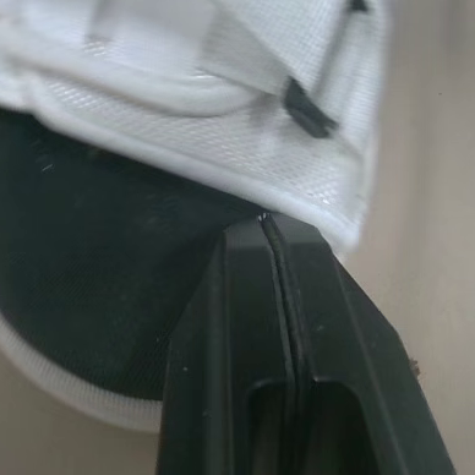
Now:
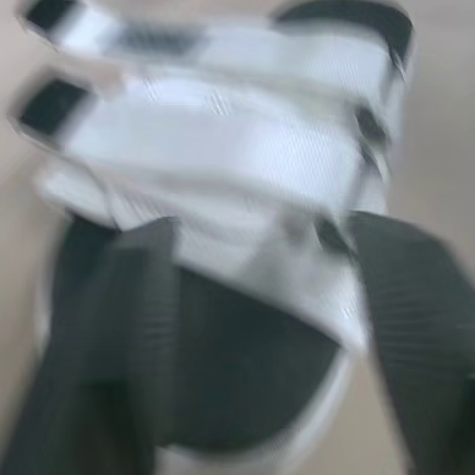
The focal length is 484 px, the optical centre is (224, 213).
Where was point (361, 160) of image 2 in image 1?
[350, 1]
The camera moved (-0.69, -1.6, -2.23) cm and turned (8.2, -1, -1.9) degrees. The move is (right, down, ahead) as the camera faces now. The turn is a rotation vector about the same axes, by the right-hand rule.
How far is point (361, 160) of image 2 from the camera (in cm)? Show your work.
Match in image 1: (350, 1)
Lens distortion: small
With the camera's turn undone = (350, 1) rotated by (-8.2, 1, 1.9) degrees = (358, 83)
Parallax in y = 83 − 160 = -77 px
Pixels from centre = 83 − 213 = -130 px
Depth = (focal length × move down − pixels from centre × move ahead) / parallax = (484 × (-1.6) − (-130) × (-2.23)) / (-77) = (-774.4 − 289.9) / (-77) = -1064.3 / (-77) = 13.8 cm
